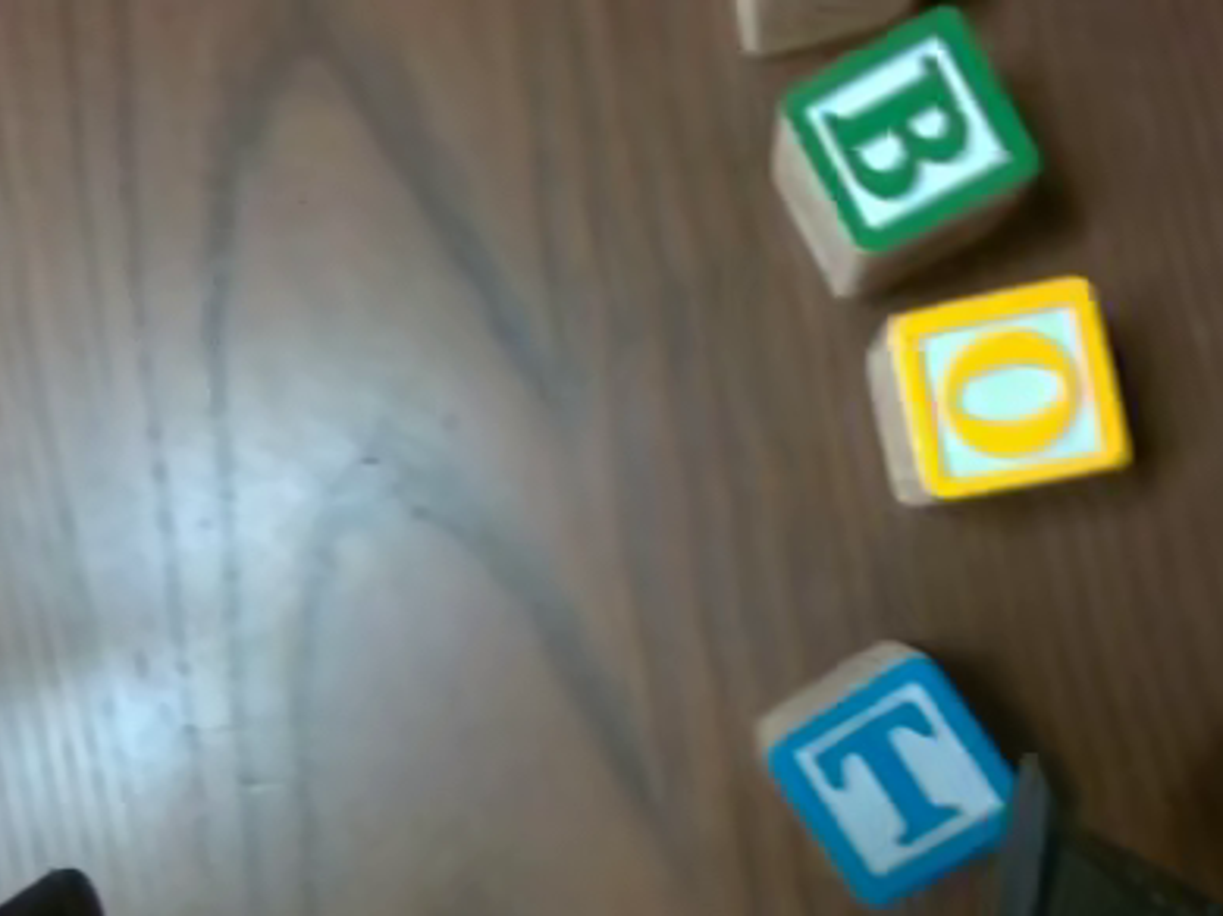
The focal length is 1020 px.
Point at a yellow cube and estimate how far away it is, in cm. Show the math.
Pixel: (992, 365)
Endpoints: (975, 299), (1015, 486)
Apparent size = √((1015 - 975)² + (486 - 299)²) = 191 px
Physical size ≈ 2.9 cm
Distance = focal length · physical size / apparent size = 1020 · 2.9 / 191 = 15.5 cm
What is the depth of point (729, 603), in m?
0.19
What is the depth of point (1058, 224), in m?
0.18
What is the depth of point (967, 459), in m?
0.15
